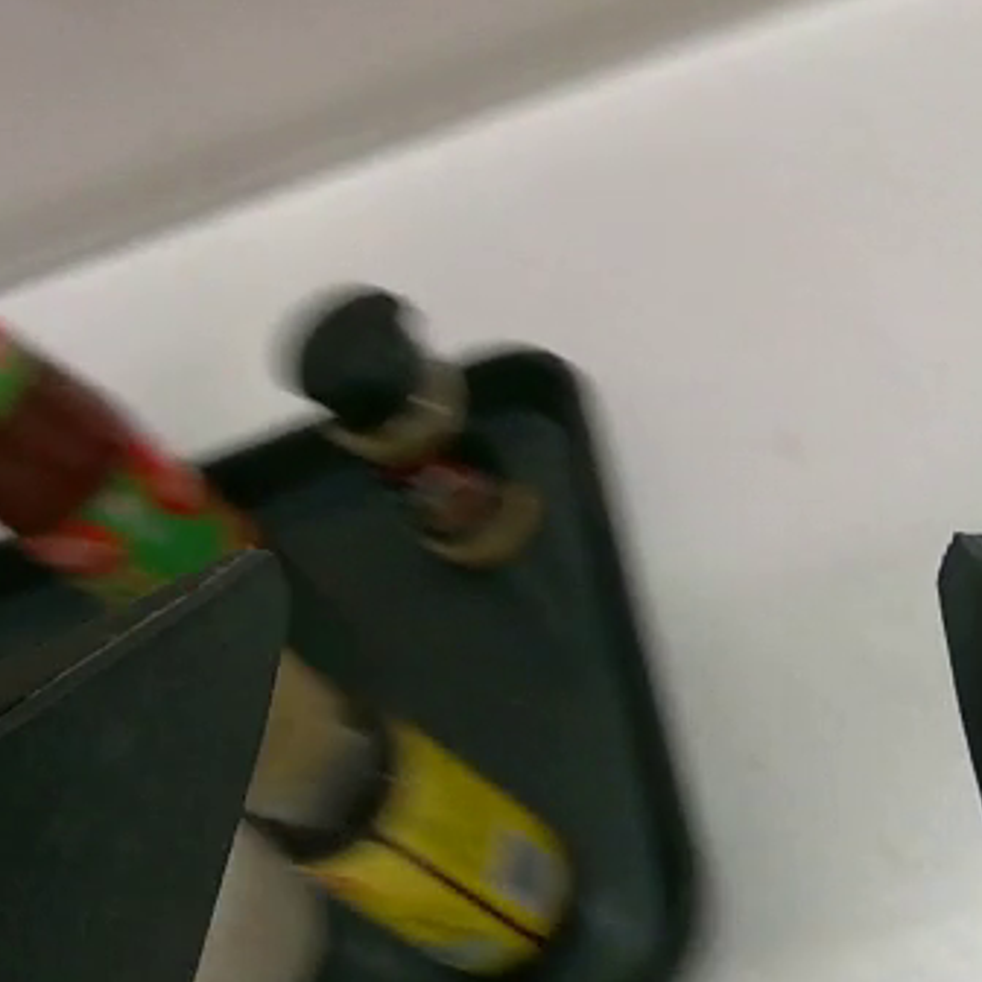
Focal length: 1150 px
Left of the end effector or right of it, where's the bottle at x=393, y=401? left
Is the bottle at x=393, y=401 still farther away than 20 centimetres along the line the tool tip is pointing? No
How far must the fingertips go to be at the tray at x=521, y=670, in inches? 9.3
